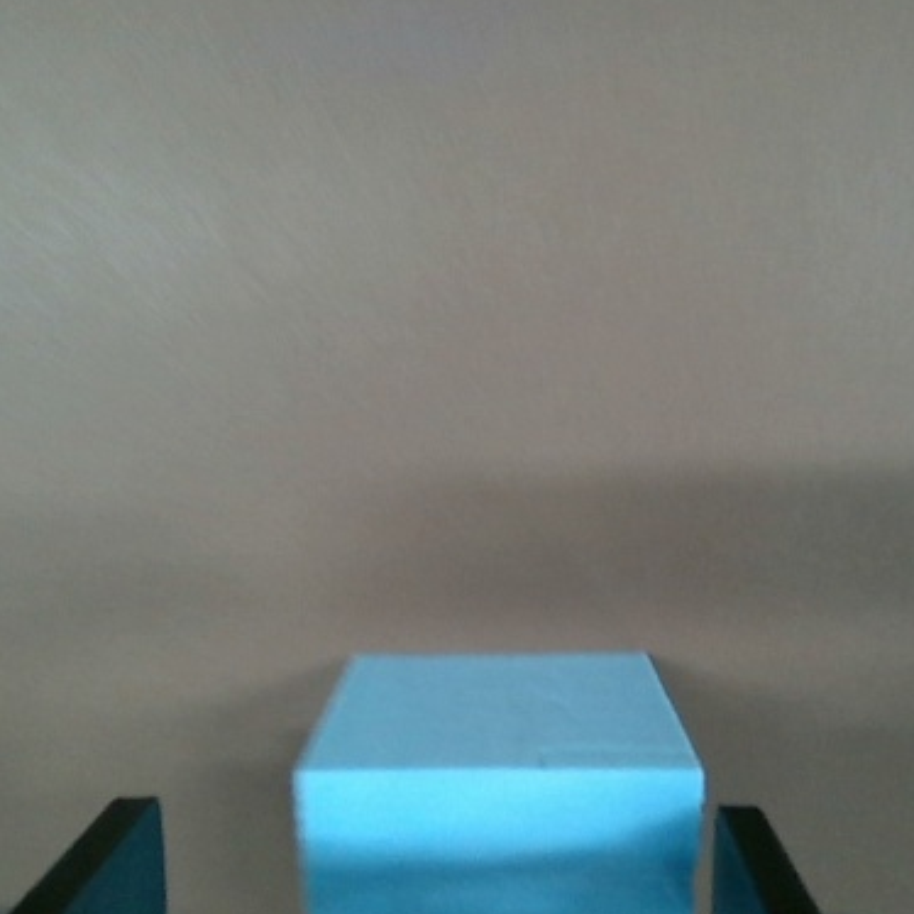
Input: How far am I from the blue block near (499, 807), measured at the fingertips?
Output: About 2.4 centimetres from the blue block near (499, 807).
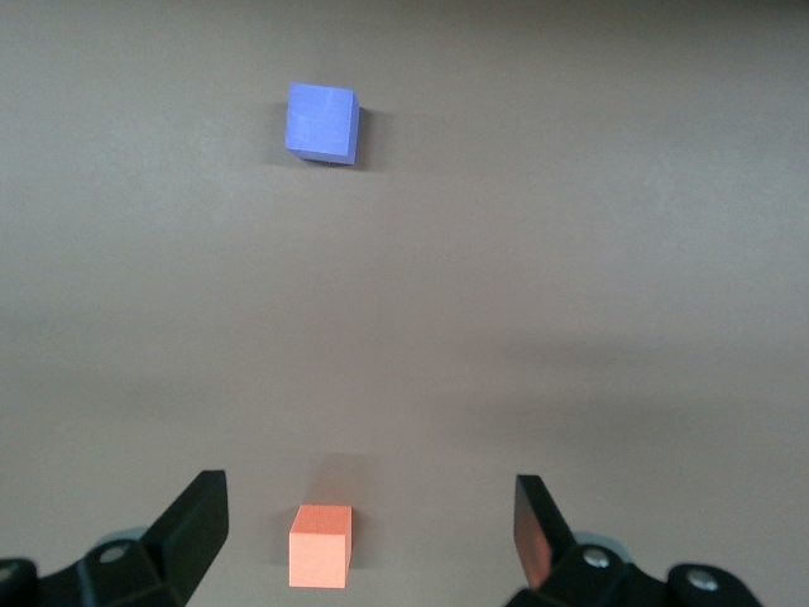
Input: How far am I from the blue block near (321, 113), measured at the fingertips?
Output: About 38.6 centimetres from the blue block near (321, 113).
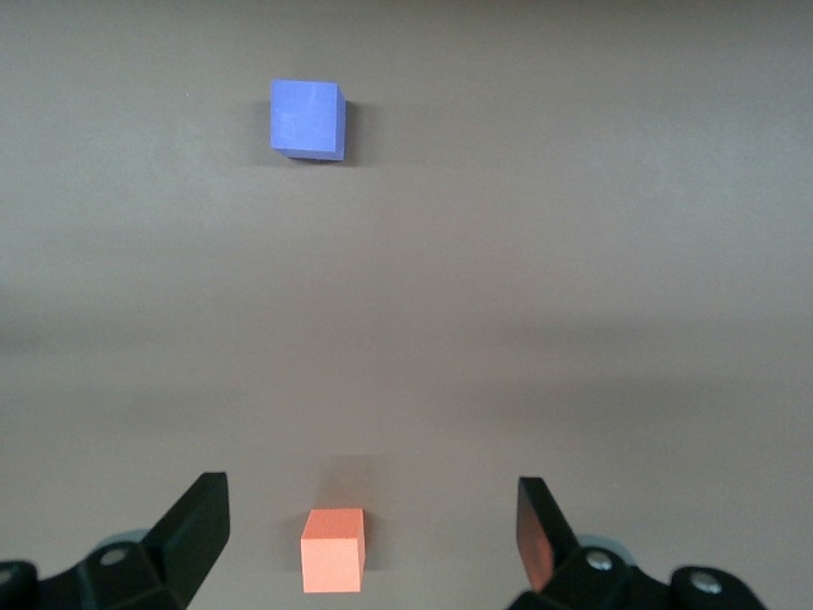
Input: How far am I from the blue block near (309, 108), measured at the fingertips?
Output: About 37.8 centimetres from the blue block near (309, 108).
